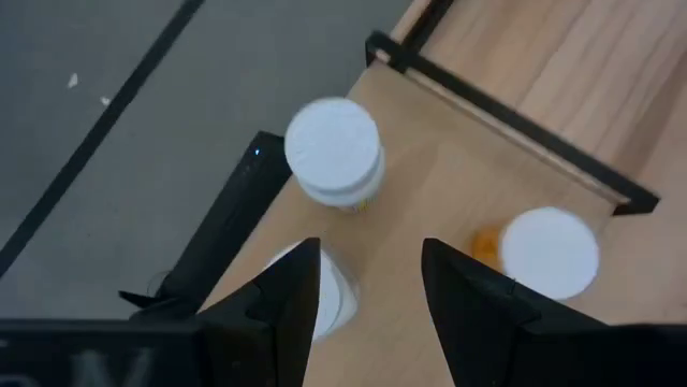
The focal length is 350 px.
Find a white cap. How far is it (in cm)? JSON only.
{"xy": [550, 247], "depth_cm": 16.8}
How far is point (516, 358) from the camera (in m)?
0.060
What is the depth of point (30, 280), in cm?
129.6
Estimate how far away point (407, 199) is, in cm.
24.2
